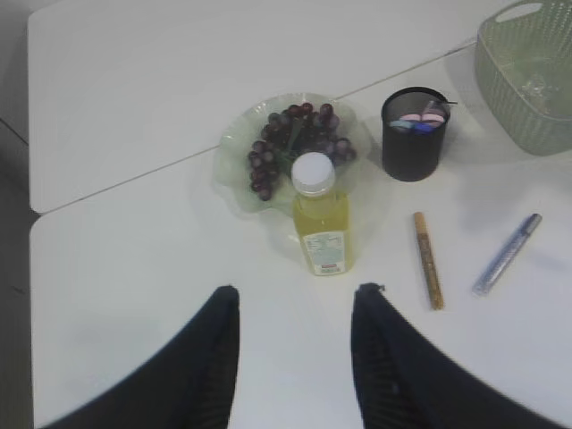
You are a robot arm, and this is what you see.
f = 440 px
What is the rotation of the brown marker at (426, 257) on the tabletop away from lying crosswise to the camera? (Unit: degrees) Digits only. 88
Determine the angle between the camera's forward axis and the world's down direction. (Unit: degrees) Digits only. 31
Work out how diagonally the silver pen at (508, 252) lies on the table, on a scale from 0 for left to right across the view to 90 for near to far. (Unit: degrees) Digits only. 47
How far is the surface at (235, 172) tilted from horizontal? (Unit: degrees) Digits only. 43
